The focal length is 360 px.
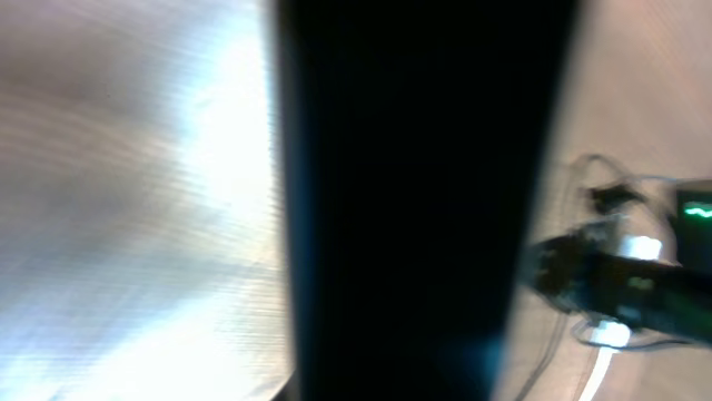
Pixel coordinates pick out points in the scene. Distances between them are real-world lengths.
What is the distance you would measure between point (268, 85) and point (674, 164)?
73.9cm

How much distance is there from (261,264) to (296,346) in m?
0.080

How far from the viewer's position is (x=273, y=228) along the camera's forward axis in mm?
258

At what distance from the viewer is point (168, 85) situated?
0.204 meters

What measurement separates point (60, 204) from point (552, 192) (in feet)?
1.541

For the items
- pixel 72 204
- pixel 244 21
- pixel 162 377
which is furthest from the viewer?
pixel 162 377

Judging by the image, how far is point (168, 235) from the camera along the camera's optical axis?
222 millimetres

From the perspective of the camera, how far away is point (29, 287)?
191 millimetres

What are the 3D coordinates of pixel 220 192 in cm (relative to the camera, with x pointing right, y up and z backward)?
(-8.8, 0.6, -23.3)

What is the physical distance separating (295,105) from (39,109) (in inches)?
5.19

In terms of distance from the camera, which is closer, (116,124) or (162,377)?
(116,124)

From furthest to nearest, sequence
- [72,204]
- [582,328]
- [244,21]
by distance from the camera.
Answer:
[582,328], [244,21], [72,204]

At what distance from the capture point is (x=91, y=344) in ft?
0.700

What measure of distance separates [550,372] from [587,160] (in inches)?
12.96

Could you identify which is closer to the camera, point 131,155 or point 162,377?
point 131,155

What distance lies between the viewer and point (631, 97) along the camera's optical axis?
495 millimetres

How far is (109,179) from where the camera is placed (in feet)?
0.653

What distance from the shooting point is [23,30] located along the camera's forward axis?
0.168m

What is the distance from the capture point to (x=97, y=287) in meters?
0.208

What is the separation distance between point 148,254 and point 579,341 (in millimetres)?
642

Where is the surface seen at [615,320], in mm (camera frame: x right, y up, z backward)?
(225, -103, -311)

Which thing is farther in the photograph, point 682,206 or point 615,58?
point 615,58

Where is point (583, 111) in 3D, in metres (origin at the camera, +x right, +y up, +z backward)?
(0.277, 0.110, -0.438)
